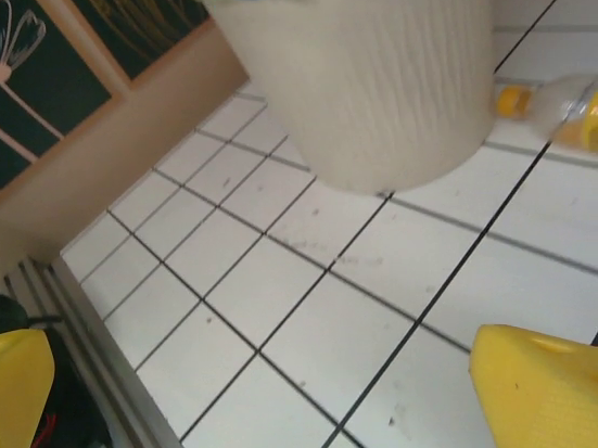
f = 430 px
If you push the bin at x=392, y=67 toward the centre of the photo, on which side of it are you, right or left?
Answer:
right
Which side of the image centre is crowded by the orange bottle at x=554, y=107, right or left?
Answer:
right
